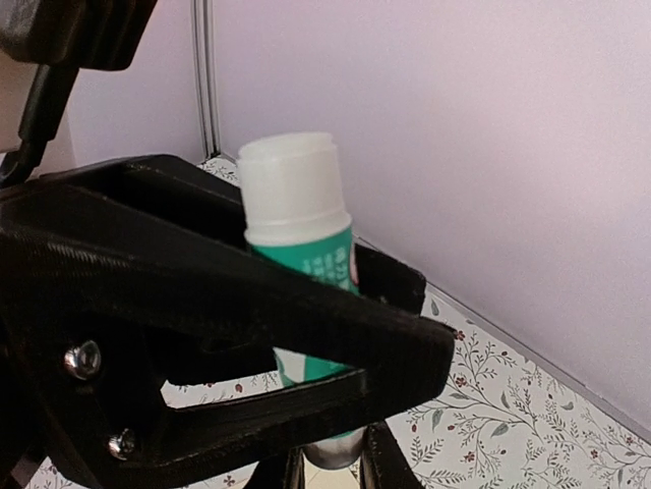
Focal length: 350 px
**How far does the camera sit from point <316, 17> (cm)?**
42.6 centimetres

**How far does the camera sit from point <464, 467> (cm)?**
34.3 centimetres

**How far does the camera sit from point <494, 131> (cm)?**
36.3 centimetres

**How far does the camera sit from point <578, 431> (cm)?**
36.7 centimetres

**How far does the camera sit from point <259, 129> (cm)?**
63.9 centimetres

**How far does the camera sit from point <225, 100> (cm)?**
65.7 centimetres

